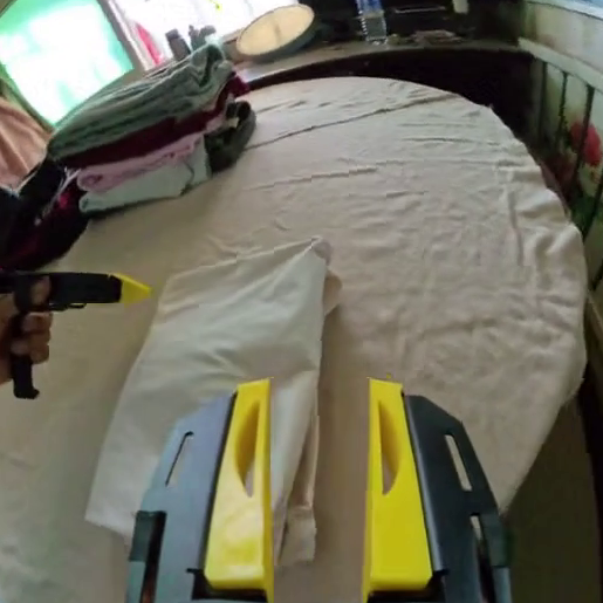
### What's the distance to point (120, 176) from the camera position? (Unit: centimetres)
73.6

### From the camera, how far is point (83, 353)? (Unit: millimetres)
469

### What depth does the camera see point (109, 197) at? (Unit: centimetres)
75.6

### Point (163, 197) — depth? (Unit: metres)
0.740

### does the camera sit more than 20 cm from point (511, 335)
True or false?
True.

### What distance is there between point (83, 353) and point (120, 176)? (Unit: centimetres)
48.4

